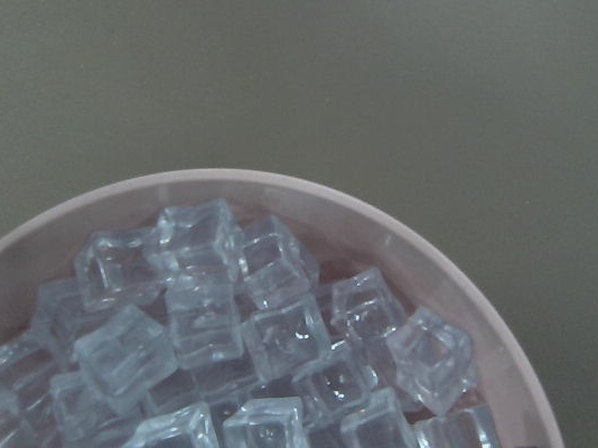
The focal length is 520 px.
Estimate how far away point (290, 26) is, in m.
0.262
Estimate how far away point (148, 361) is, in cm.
17.0
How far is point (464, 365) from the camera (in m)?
0.175
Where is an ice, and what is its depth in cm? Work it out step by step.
Location: (125, 357)
Edge pixels: (89, 387), (160, 325)
Span in the image = √((160 − 89)² + (387 − 325)²) = 94 px
Real span ≈ 2.9 cm
Distance from the camera = focal length × real span / span in the image = 520 × 2.9 / 94 = 16.0 cm
